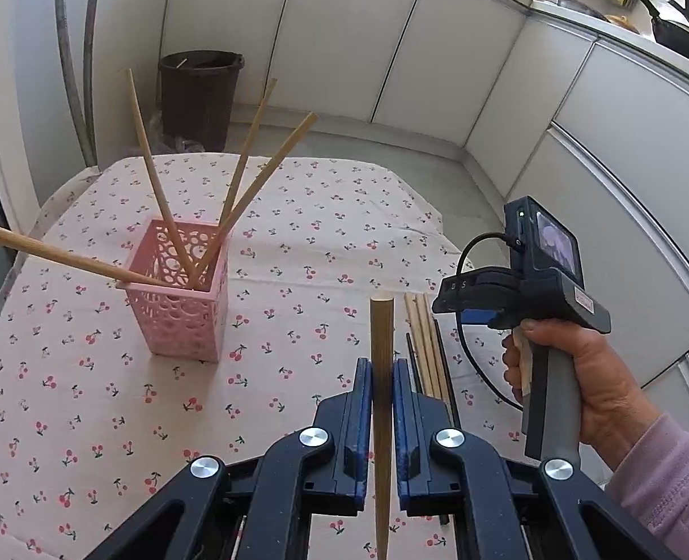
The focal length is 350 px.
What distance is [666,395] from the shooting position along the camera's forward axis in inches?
17.66

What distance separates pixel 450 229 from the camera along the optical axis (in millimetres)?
1017

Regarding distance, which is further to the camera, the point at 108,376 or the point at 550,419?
the point at 108,376

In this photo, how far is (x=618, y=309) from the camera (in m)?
0.613

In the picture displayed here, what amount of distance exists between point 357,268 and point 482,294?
18.9 centimetres

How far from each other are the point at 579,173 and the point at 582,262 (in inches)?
9.44

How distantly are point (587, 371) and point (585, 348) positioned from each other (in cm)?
1.6

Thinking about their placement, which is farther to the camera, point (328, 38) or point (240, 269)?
point (328, 38)

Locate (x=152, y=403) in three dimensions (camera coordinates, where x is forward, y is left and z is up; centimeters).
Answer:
(25.2, 16.6, -10.3)

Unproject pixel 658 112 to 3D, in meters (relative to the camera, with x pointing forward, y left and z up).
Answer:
(0.468, -0.682, 0.385)

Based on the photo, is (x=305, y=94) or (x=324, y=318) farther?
(x=305, y=94)

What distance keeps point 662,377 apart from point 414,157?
114.1cm

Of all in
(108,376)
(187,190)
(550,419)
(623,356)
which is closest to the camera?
(550,419)

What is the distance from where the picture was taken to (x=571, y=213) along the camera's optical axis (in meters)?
0.770

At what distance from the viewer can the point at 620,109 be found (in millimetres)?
577

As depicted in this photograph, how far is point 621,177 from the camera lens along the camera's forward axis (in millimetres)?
603

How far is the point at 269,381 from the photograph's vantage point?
297 mm

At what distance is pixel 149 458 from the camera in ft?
0.722

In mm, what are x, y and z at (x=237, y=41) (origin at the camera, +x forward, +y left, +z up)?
(911, 373, 774)

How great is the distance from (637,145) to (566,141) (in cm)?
25.0

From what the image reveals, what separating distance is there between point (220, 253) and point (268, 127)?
1.092 meters

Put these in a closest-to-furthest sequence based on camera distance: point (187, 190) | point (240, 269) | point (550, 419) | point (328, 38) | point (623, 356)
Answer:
point (550, 419)
point (240, 269)
point (187, 190)
point (623, 356)
point (328, 38)

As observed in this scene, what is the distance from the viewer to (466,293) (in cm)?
26.1
